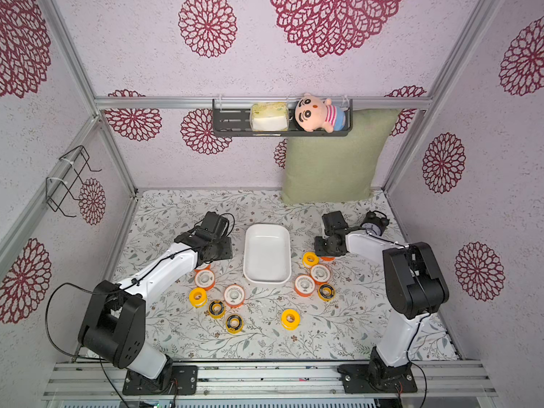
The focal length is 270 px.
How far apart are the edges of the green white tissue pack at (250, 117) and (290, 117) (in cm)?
13.5
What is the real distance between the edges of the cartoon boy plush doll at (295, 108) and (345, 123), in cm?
17.3
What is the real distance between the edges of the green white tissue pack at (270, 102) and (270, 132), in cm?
10.2
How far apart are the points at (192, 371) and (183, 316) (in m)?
0.165
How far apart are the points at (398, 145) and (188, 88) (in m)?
0.877
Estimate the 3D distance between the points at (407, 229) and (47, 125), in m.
1.339
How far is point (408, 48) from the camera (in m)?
0.845
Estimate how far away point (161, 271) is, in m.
0.525
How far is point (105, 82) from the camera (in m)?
0.908
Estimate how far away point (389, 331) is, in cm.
61.5
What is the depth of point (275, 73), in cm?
90.0
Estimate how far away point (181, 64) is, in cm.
86.9
